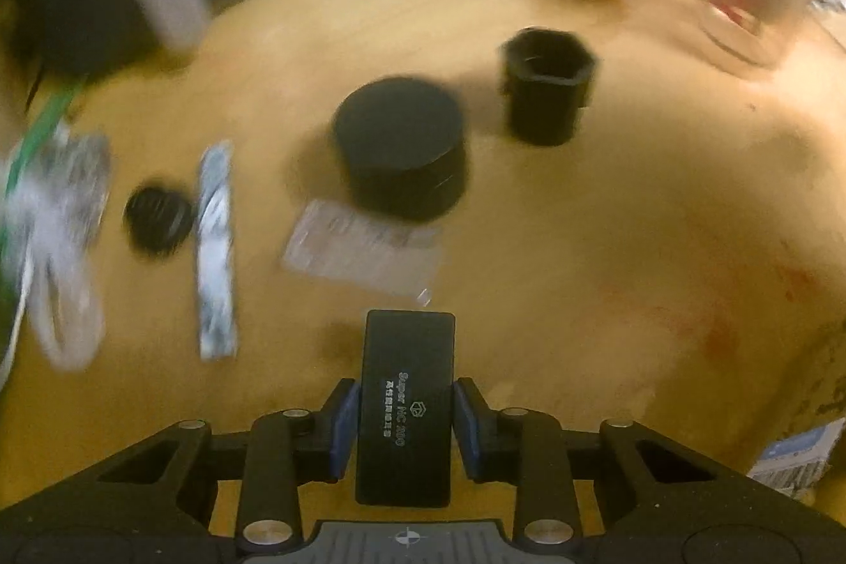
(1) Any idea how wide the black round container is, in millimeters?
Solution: 51
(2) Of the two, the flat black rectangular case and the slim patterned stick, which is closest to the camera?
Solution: flat black rectangular case
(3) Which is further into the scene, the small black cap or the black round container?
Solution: small black cap
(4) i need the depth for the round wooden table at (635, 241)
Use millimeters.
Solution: 200
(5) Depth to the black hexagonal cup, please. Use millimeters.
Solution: 185
